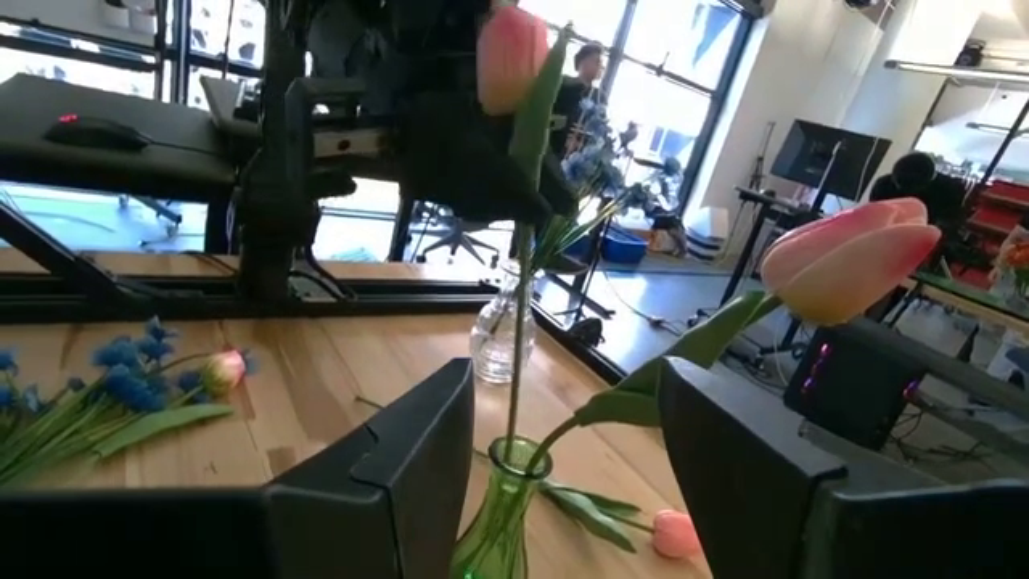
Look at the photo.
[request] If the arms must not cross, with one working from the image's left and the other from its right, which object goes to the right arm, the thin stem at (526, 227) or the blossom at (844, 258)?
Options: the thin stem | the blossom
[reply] the blossom
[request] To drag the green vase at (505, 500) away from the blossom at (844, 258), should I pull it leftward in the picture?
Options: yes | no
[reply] yes
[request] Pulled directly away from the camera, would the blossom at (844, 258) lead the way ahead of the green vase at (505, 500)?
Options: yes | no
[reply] no
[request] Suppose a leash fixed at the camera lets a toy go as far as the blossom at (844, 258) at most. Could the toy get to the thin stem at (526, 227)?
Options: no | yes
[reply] no
